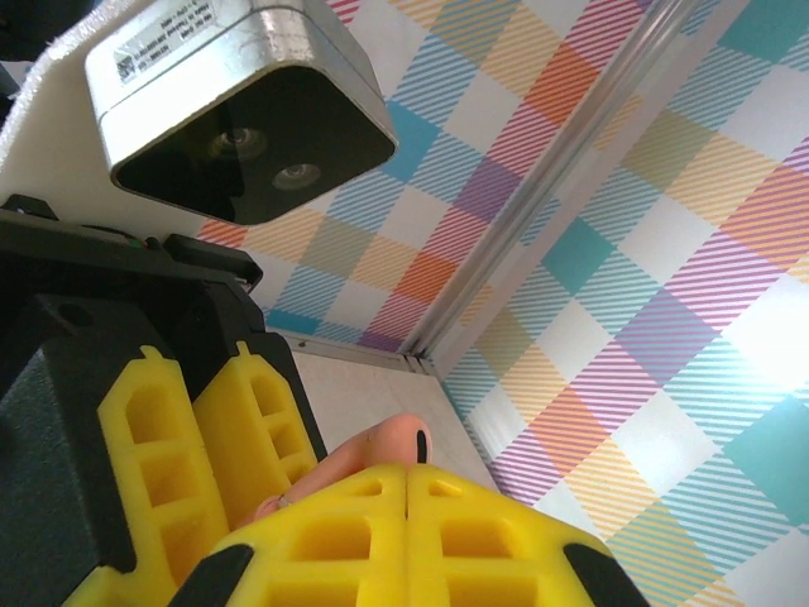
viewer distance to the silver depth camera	7.2 cm.
